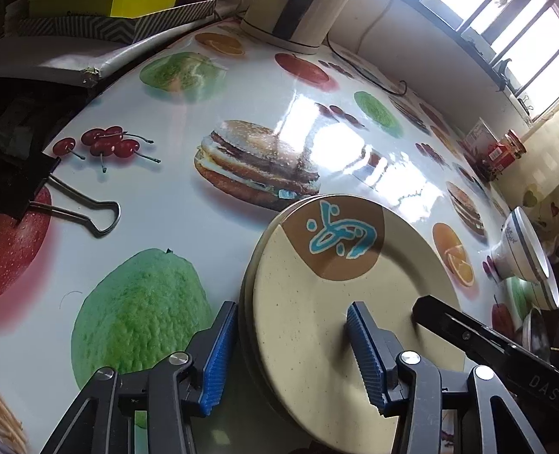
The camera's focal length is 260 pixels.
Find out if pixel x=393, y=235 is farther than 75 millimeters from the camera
Yep
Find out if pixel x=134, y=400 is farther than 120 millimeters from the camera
Nope
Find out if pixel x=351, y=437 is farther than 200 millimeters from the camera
Nope
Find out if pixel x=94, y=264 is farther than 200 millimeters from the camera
Nope
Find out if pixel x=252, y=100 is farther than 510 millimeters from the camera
Nope
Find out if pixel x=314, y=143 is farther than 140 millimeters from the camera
Yep
